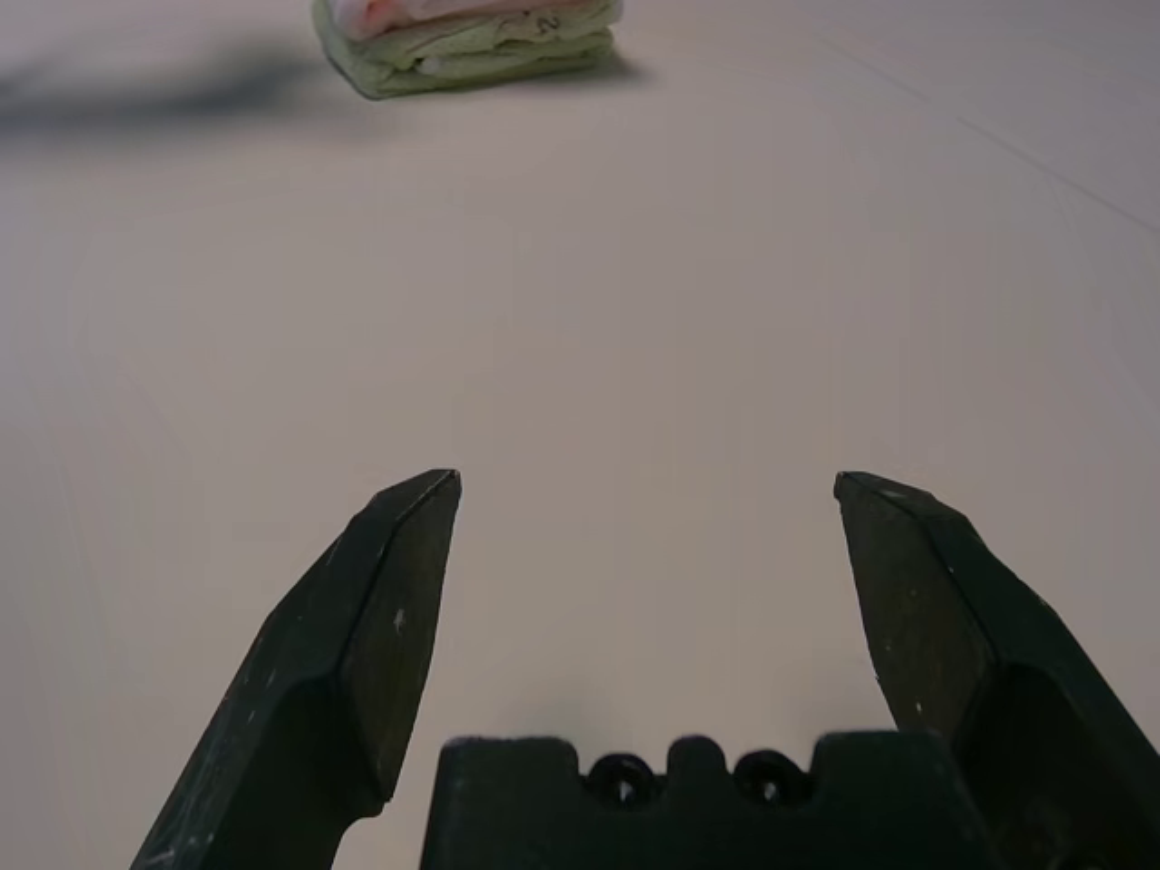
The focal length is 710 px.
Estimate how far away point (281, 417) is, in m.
0.24
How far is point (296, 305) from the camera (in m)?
0.28
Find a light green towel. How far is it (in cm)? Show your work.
Position in the image: (481, 49)
Edges: (325, 49), (609, 49)
Size in pixels = 609 - 325 = 284 px
Real size ≈ 18.9 cm
Distance = focal length × real size / size in pixels = 710 × 18.9 / 284 = 47.2 cm
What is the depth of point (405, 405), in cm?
24.6
